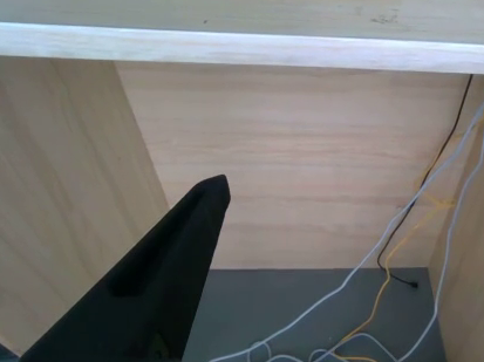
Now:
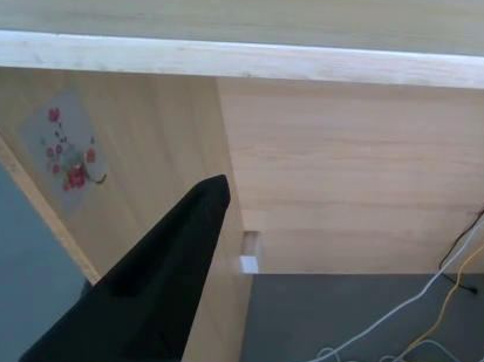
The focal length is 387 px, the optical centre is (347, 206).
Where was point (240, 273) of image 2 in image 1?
hidden
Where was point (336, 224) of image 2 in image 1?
[266, 217]
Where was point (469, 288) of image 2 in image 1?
[409, 282]
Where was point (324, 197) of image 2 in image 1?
[248, 190]
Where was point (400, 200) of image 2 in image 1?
[324, 193]
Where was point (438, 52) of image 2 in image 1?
[81, 26]
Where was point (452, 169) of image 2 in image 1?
[370, 161]
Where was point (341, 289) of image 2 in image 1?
[280, 283]
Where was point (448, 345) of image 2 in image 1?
[381, 338]
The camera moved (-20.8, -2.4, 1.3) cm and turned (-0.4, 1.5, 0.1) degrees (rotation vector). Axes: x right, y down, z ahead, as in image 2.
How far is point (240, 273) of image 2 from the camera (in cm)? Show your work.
Match in image 1: hidden, so can't triangulate
Depth by eye: about 96.9 cm
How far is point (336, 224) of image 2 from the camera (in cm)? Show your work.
Match in image 1: (266, 217)
Lens distortion: small
With the camera's turn undone = (266, 217) rotated by (0.4, -1.5, -0.1) degrees = (255, 215)
Disparity in x = 255 - 336 = -81 px
Pixels from centre = 255 - 347 = -92 px
Depth = (focal length * move right - pixels from centre * move ahead) / disparity = (387 * (-20.8) - (-92) * 1.3) / (-81) = (-8049.6 - (-119.6)) / (-81) = -7930 / (-81) = 97.9 cm
